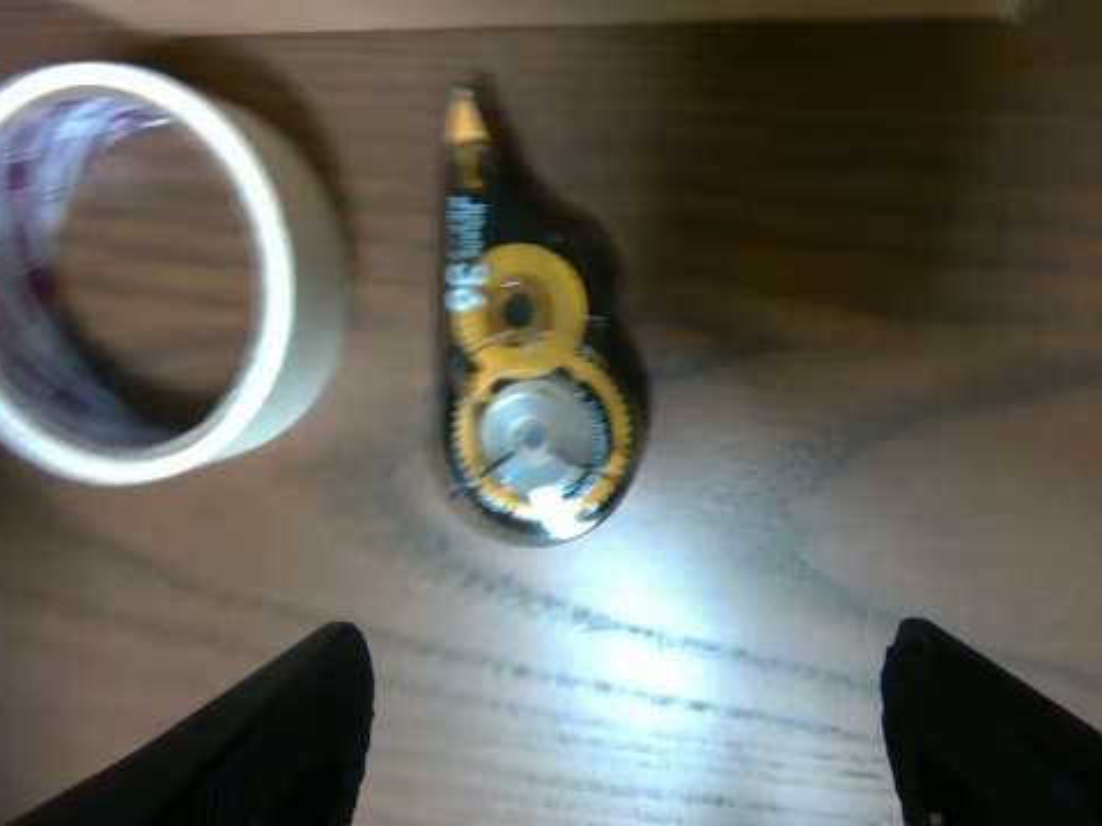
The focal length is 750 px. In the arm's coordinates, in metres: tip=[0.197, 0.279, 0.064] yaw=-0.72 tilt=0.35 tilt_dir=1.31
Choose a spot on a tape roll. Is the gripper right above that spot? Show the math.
Tape roll: pixel (19, 147)
Where the gripper would land: (678, 521)
Error right in the picture ≈ -0.145 m
Error up in the picture ≈ 0.085 m
Picture right, in the arm's axes = (cos(yaw), sin(yaw)) = (cos(-0.72), sin(-0.72)) = (0.752, -0.659)
Picture up, in the arm's axes = (-sin(yaw), cos(yaw)) = (0.659, 0.752)
Move = error right × picture right + error up × picture up = -0.145 × (0.752, -0.659) + 0.085 × (0.659, 0.752) = (-0.053, 0.159) m
Target = tip + move = (0.197, 0.279) + (-0.053, 0.159) = (0.144, 0.438) m
Distance to move = √((-0.053)² + 0.159²) = 0.168 m
Lined up (within 0.02 m)? 0.168 ≥ 0.02, so no
